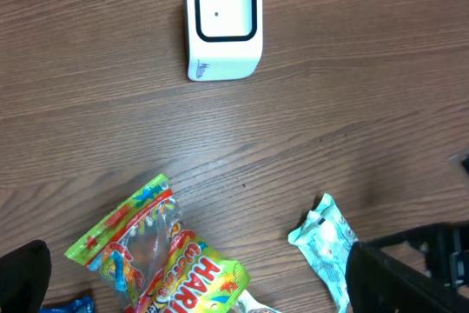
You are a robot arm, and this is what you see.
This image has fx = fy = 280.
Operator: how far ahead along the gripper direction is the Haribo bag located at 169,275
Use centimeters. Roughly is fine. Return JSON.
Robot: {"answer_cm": 14}
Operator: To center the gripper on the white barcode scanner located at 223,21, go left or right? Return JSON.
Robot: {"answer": "right"}
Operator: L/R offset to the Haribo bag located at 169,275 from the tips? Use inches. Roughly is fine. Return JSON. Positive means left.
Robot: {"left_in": 1}
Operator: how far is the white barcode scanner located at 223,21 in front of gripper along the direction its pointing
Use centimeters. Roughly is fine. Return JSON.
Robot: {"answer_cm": 29}
